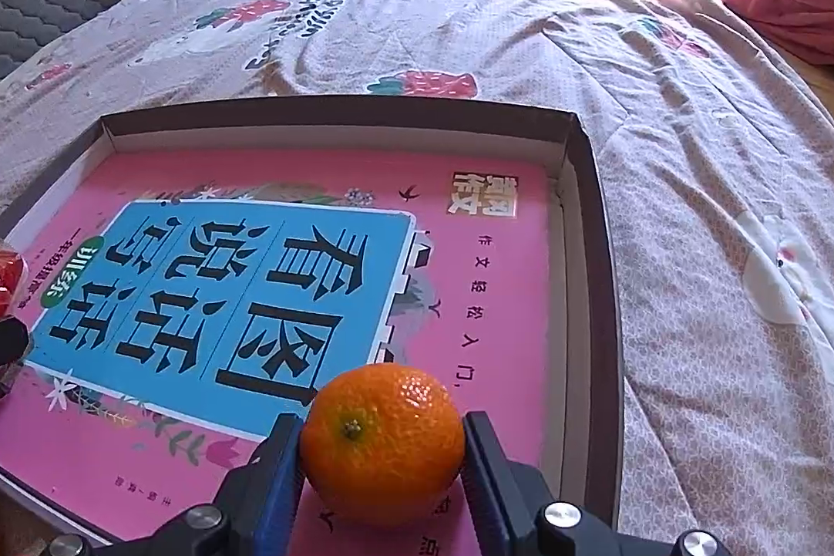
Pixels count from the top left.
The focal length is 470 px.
Query: The orange @ (382, 445) width? (Unit: cm)
Result: Looks like 3.6 centimetres.
Query: depth check: the bedspread @ (776, 288) vs the orange @ (382, 445), which is farther
Result: That's the bedspread.
Query: How far is the orange @ (382, 445) from the bedspread @ (776, 288)? (Unit: cm)
Result: 18.3 centimetres
